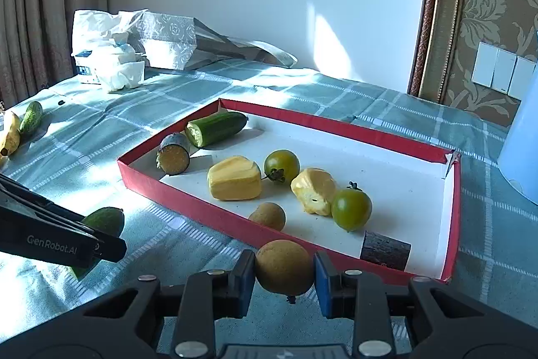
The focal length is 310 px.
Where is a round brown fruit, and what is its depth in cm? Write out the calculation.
Pixel: (284, 267)
Edge pixels: (272, 292), (297, 243)
Span in the image = sqrt((297 - 272)^2 + (292 - 243)^2) = 55 px
Real span: about 2.5 cm
Distance from the camera = focal length * real span / span in the image = 310 * 2.5 / 55 = 14.1 cm
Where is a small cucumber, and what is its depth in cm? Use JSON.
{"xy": [31, 117], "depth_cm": 39.9}
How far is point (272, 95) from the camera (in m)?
0.517
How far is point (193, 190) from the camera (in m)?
0.302
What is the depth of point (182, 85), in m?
0.559
